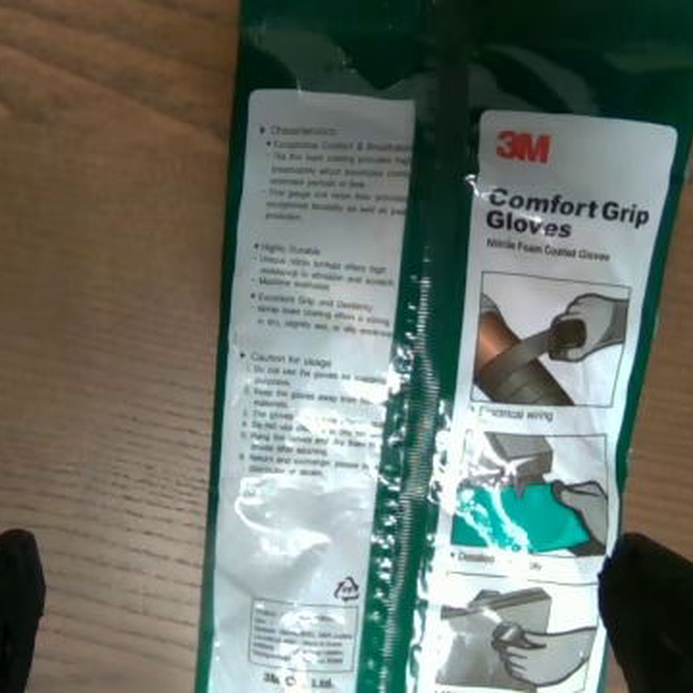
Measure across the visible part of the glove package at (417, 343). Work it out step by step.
Actual size ≈ 13.4 cm
Endpoints: (223, 332), (647, 358)
Size in the image = √((647 - 223)² + (358 - 332)²) = 425 px
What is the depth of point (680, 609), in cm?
7.6
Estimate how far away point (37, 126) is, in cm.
19.6
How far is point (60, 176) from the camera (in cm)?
19.8
